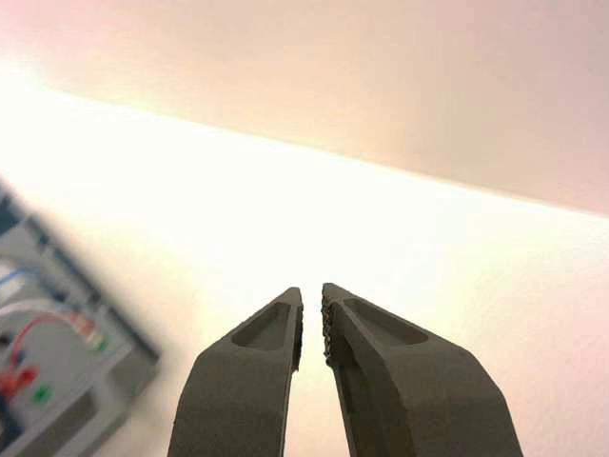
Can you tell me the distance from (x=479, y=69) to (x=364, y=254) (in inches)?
9.37

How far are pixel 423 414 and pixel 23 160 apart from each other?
70.4 cm

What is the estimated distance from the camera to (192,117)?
622 mm

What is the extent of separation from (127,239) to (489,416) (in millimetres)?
513

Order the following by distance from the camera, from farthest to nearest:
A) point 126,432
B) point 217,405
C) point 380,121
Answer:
point 380,121 → point 126,432 → point 217,405

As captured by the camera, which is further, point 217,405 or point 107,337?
point 107,337

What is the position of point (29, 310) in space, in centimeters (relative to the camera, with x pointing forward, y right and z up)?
(36.4, -25.7, -7.7)

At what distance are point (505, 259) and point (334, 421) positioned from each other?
28.1 cm

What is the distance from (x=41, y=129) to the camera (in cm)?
63.4

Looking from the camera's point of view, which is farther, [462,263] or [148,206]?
[148,206]

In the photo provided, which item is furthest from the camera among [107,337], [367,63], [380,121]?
[380,121]

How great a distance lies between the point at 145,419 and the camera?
39.2 centimetres

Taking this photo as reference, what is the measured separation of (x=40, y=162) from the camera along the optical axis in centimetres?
59.1

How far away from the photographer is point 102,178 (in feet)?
1.88

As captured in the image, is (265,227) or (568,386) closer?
(568,386)

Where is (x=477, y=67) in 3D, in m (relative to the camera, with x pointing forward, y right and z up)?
(0.433, 0.181, 0.170)

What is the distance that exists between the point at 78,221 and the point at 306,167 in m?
0.32

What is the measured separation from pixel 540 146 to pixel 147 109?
559 mm

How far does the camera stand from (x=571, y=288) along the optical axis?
47.5cm

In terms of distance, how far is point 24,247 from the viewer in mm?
404

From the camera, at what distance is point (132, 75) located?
0.59m

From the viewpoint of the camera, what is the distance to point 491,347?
0.44 metres

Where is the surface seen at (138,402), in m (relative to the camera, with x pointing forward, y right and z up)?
(0.401, -0.169, -0.177)
